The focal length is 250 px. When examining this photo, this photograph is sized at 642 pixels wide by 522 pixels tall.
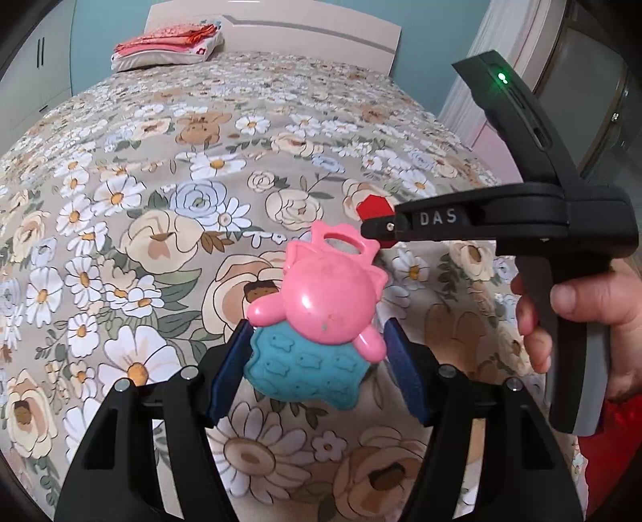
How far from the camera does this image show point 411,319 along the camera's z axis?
0.213 metres

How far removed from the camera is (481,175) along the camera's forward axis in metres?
0.551

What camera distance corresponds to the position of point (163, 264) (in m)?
0.183

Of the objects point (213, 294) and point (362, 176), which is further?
point (362, 176)

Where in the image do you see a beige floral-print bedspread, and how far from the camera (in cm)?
(169, 209), 22.2 cm

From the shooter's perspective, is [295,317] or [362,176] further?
[362,176]

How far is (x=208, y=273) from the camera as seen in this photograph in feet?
0.631

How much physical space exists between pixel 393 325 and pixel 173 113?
0.559 metres

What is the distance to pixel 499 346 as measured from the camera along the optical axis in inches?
8.19

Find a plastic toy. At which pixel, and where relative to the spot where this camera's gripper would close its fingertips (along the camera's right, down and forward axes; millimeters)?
(321,321), offset (2, -9, -24)

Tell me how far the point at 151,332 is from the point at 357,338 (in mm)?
149

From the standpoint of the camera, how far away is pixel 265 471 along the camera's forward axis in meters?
0.113

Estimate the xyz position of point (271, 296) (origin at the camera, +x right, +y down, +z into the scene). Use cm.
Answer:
(-2.2, 1.5, 11.3)

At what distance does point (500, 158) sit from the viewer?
1.147 m

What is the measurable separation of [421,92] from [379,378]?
206.0 centimetres

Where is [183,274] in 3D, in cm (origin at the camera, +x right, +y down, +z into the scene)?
(-11.3, 1.0, 18.5)

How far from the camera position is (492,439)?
49 millimetres

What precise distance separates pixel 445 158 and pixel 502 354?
50.3 centimetres

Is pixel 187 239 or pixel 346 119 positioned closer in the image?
pixel 187 239
